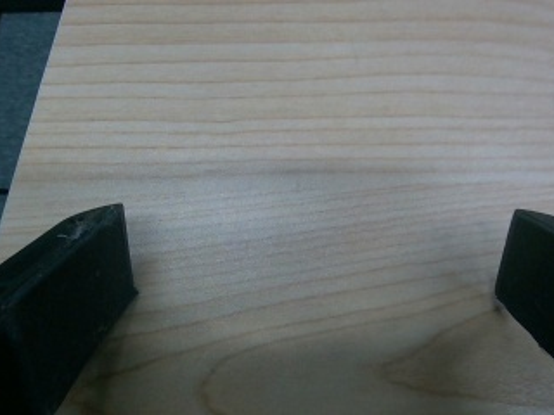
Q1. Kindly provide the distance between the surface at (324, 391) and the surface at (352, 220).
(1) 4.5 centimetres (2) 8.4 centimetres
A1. (1) 4.5 centimetres

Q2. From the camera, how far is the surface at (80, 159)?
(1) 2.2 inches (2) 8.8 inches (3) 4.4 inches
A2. (3) 4.4 inches

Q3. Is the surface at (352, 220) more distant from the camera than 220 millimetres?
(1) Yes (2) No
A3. (2) No

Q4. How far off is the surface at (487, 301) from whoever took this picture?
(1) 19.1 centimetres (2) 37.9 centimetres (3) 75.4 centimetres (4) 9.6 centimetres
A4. (4) 9.6 centimetres

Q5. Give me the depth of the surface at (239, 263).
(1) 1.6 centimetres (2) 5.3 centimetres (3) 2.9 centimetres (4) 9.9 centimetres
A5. (4) 9.9 centimetres

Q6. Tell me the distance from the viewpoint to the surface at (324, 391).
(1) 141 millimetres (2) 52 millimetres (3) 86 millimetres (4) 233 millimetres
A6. (3) 86 millimetres

